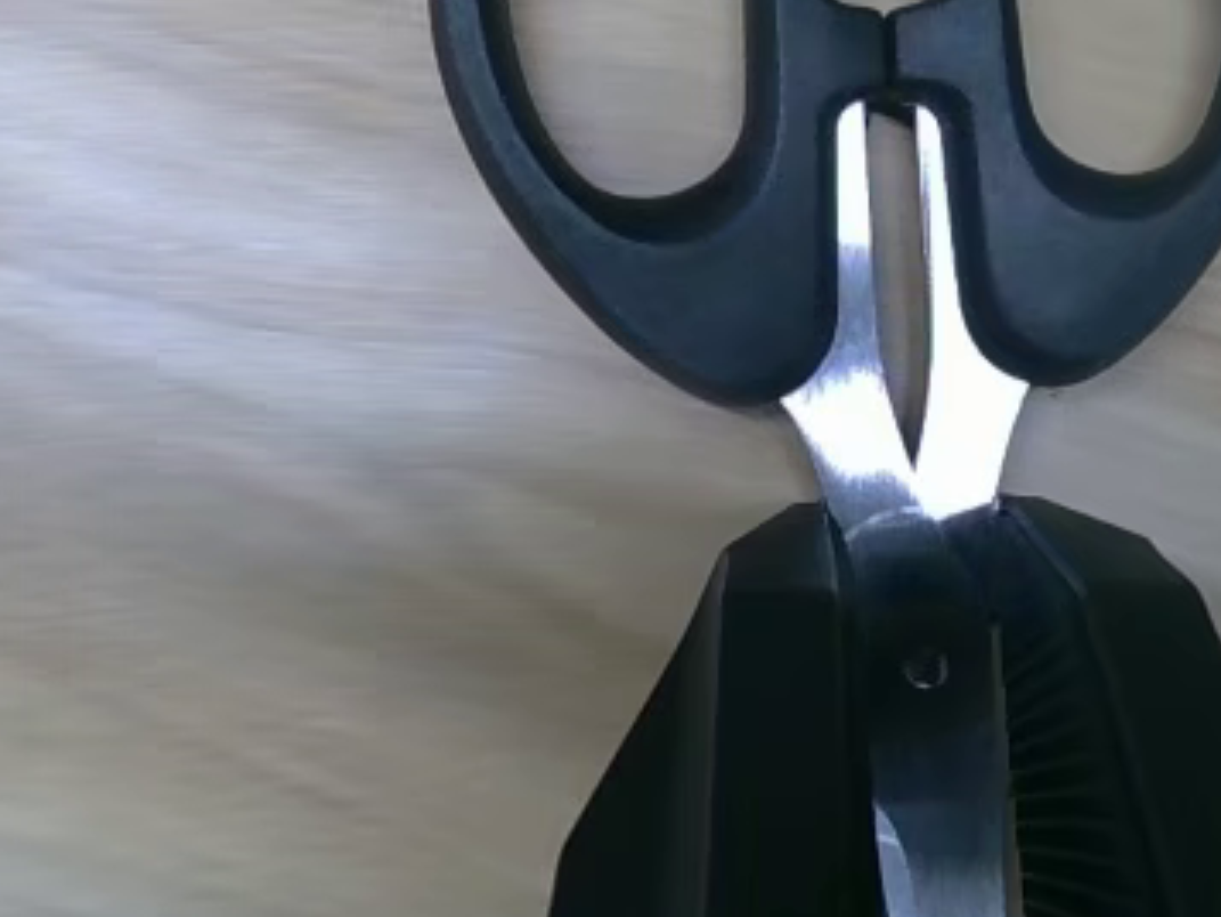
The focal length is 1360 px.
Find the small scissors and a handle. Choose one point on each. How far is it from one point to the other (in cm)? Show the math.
Small scissors: pixel (938, 651), depth ~ 9.7 cm
Handle: pixel (713, 278), depth ~ 10.4 cm
Gap in the image plane ~ 3.2 cm
Depth gap = 10.4 - 9.7 = 0.7 cm
Total distance = sqrt(gap in the image plane**2 + depth gap**2) = sqrt(3.2**2 + 0.7**2) = 3.3 cm
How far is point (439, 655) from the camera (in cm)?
10.9
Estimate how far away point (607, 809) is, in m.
0.071
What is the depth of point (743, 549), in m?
0.094
